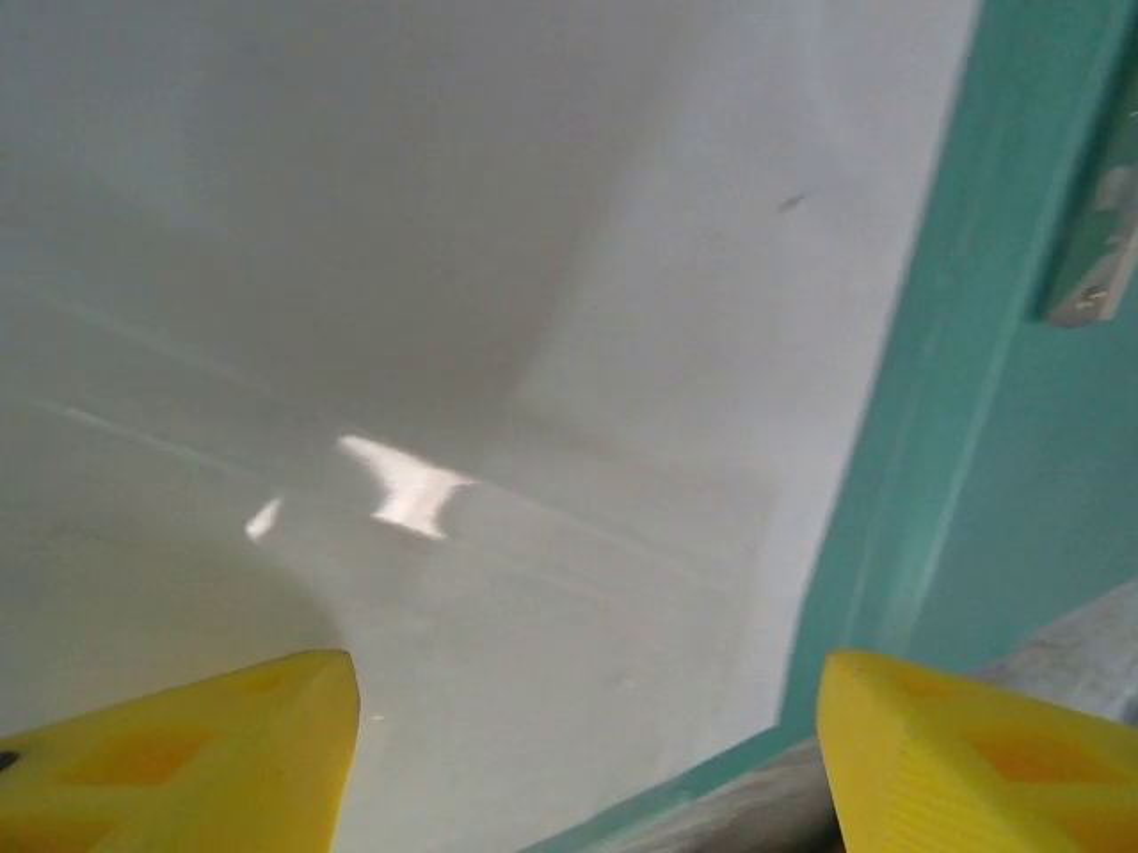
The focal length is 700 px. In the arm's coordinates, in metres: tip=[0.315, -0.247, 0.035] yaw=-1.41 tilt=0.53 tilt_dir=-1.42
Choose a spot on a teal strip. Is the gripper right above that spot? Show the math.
Teal strip: pixel (1044, 61)
Spot straight below the gripper: (521, 601)
Offset right in the image ≈ 0.096 m
Offset up in the image ≈ 0.077 m
Image right, in the arm's axes = (cos(yaw), sin(yaw)) = (cos(-1.41), sin(-1.41)) = (0.160, -0.987)
Image up, in the arm's axes = (-sin(yaw), cos(yaw)) = (0.987, 0.160)
Move = offset right × image right + offset up × image up = 0.096 × (0.160, -0.987) + 0.077 × (0.987, 0.160) = (0.091, -0.082) m
Target = tip + move = (0.315, -0.247) + (0.091, -0.082) = (0.406, -0.329) m
Length of the move = √(0.091² + (-0.082)²) = 0.122 m
Lined up (within 0.02 m)? 0.122 ≥ 0.02, so no
